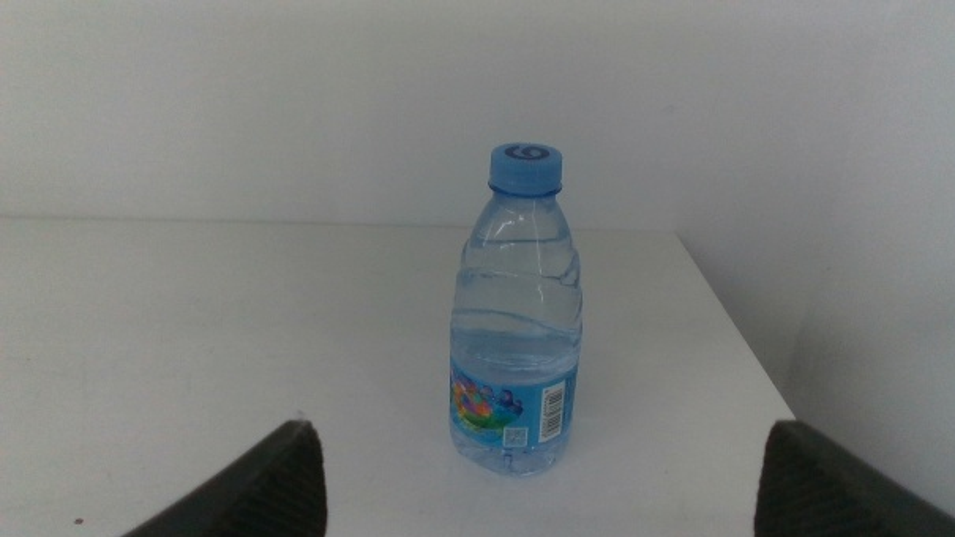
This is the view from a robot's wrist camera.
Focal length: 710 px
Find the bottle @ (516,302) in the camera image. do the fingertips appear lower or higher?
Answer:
The fingertips are lower in the camera image.
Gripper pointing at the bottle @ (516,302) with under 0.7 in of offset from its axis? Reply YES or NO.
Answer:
NO
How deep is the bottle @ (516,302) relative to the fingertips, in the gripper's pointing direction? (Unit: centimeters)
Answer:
20.3 cm ahead.
